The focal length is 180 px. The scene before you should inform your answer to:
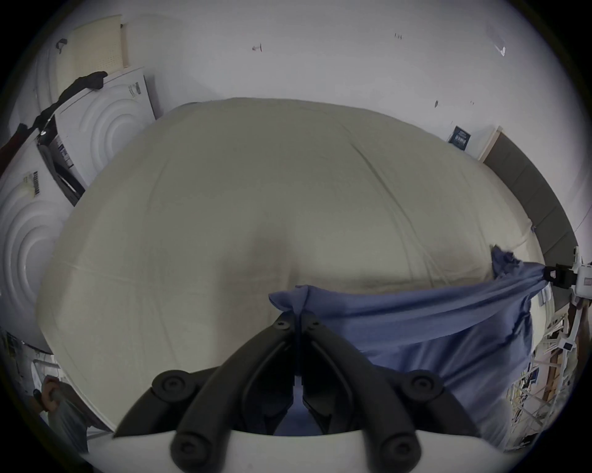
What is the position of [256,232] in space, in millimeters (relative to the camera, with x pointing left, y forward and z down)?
(52, 228, -7)

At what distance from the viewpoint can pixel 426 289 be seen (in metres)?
0.197

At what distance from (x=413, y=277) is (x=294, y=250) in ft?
0.562

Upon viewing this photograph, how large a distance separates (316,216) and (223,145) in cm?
28.5

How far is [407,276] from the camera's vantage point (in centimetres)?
20.7

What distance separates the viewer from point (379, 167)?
337 mm

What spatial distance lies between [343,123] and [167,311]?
2.097 feet

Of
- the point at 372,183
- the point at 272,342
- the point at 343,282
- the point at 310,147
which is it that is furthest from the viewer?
the point at 310,147

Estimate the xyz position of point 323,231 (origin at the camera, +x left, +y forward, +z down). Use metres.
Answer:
(-0.037, 0.235, -0.008)

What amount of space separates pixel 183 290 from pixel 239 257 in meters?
0.082

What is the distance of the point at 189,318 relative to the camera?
0.160 m

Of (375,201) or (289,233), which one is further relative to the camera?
(375,201)

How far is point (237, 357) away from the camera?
60mm

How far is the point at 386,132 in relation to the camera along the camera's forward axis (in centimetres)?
48.8

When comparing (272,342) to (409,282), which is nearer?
(272,342)

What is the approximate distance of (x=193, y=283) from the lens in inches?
7.19

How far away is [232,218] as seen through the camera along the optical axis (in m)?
0.236

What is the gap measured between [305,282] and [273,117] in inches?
19.69

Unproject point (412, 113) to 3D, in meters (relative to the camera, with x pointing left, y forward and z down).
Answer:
(-0.659, 0.680, -0.700)

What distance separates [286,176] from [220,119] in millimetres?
387

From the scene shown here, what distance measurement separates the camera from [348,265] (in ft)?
0.690

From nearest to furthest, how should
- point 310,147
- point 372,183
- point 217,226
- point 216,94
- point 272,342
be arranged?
point 272,342 < point 217,226 < point 372,183 < point 310,147 < point 216,94

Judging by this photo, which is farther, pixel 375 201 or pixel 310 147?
pixel 310 147
